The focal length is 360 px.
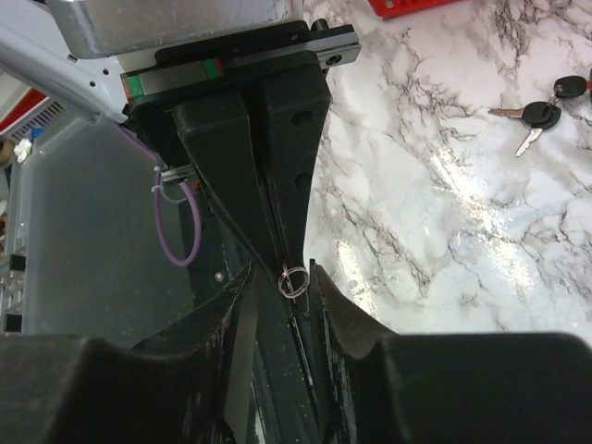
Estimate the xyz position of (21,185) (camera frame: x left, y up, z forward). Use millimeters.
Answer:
(603, 84, 782)

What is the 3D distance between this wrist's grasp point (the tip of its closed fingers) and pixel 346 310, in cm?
5.8

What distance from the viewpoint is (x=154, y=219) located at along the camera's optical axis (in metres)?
0.55

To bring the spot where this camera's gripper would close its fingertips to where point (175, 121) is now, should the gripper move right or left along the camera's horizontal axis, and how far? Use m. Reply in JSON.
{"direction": "left", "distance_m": 0.031}

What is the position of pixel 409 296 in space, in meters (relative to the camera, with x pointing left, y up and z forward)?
(-0.106, -0.069, 0.347)

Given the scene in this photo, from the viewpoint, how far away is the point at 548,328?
0.952 ft

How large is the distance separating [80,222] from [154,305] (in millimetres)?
263

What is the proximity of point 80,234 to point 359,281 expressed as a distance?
0.51 metres

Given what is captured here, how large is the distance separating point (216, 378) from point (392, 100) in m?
0.41

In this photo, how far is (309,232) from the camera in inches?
16.48

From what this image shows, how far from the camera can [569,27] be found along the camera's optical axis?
0.35 metres

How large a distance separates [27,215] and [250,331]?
0.82 m

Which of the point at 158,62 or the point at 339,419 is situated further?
the point at 158,62

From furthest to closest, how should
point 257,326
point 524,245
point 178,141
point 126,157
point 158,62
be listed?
point 126,157, point 257,326, point 524,245, point 178,141, point 158,62

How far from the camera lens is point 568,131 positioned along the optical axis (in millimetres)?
324

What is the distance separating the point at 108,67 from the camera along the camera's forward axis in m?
0.36

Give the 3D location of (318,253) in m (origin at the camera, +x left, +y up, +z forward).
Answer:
(-0.023, -0.033, 0.406)

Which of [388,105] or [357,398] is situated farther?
[388,105]

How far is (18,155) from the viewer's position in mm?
832

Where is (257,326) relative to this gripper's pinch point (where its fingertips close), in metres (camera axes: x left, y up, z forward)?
(0.041, -0.098, 0.267)

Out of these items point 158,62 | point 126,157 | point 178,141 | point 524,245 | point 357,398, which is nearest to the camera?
point 357,398

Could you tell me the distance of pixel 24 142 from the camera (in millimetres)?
836

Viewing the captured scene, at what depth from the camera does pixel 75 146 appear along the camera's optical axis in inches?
28.45

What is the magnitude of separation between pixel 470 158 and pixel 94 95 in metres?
0.38

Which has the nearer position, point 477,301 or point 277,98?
point 277,98

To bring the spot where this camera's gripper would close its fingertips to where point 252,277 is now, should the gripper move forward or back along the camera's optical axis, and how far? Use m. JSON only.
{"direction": "back", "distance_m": 0.021}
